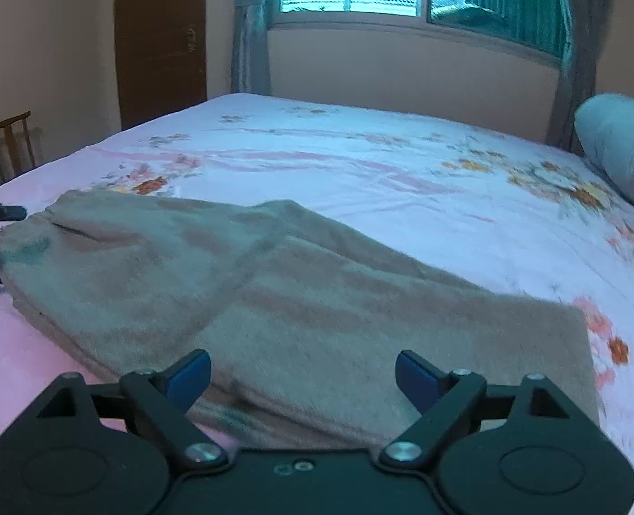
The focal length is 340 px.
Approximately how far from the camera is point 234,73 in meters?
1.588

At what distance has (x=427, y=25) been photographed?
4.359ft

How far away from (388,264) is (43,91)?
2.384 m

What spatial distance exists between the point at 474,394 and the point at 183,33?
227.5cm

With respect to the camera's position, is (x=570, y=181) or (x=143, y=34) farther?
(x=143, y=34)

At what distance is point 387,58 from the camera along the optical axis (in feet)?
4.794

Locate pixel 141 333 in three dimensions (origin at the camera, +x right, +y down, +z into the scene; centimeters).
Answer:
(-12.3, 5.2, 21.3)

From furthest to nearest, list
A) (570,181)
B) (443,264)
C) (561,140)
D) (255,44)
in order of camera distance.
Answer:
(255,44) → (561,140) → (570,181) → (443,264)

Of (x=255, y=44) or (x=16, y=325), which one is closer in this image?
(x=16, y=325)

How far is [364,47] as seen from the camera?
57.63 inches

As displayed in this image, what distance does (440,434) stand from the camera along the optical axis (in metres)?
0.062

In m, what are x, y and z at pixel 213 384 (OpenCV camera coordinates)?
(-0.062, 0.075, 0.189)

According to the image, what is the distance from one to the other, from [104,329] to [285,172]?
38.2 cm

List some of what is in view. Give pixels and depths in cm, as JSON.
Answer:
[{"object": "bed", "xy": [404, 166], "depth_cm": 57.9}]

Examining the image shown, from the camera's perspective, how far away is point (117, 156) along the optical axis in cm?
63.2

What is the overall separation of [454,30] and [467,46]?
4.05 inches

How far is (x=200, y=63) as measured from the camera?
5.674ft

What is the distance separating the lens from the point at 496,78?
1.342 m
